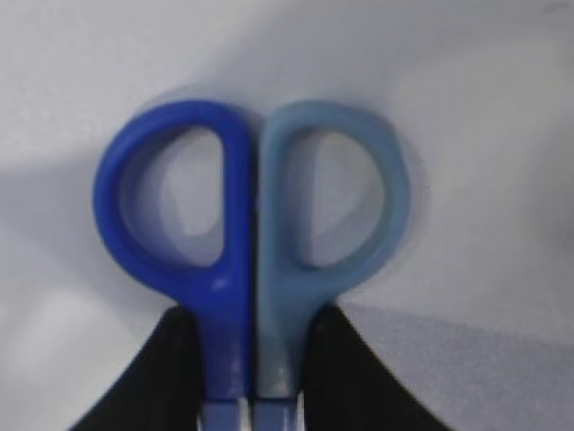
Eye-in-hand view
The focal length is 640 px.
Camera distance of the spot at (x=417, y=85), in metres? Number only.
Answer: 0.106
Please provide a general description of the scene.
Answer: A pair of scissors with one dark blue and one paler grey-blue handle lies on a pale surface, with its finger loops towards the top of the view. Two black gripper fingers appear at the bottom edge, one on either side of the scissors. The image is somewhat blurry, and soft shadows fall across the surface.
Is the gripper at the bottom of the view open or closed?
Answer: The black fingers stand apart, so the gripper is at least partly open.
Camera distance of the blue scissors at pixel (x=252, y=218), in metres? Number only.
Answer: 0.109
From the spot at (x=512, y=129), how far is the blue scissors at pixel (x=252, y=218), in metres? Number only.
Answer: 0.046
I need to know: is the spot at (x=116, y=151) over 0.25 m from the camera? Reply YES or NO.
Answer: NO
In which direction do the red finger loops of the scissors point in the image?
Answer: The finger loops are not red but blue, one dark and one lighter, and they point towards the top of the image.
